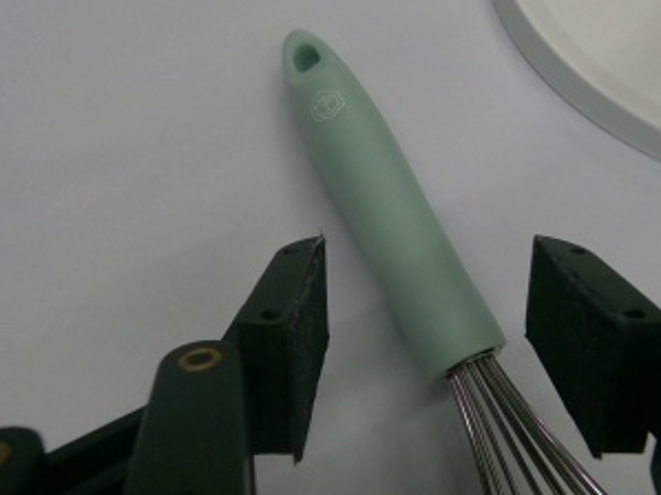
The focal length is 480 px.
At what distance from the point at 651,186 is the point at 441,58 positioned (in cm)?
8.8

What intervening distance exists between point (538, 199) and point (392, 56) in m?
0.077

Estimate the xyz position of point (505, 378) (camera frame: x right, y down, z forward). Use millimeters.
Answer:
(41, 31, 108)

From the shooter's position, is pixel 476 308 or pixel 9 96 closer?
pixel 476 308

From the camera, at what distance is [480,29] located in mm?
183

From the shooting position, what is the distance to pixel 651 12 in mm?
174

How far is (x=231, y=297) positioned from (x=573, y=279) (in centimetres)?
9.7

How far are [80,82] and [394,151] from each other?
11.8 centimetres

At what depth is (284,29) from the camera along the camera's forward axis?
0.609ft

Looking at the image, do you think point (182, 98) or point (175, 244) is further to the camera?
point (182, 98)

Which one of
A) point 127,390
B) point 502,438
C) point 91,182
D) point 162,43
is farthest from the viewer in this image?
point 162,43

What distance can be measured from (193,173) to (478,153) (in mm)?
96

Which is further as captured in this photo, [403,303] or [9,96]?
[9,96]

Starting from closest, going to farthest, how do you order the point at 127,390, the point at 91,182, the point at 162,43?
the point at 127,390 → the point at 91,182 → the point at 162,43

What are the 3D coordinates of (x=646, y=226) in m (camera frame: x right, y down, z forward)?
(0.105, -0.007, 0.148)

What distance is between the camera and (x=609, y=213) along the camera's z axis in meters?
0.151

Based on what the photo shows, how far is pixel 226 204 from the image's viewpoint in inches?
6.16

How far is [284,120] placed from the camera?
0.169 metres

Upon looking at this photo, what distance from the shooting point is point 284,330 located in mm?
71

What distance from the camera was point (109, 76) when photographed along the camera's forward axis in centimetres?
17.9

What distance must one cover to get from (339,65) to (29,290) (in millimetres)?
114

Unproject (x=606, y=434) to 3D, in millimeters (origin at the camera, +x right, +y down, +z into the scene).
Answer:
(44, 30, 72)

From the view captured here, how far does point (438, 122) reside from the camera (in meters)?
0.167
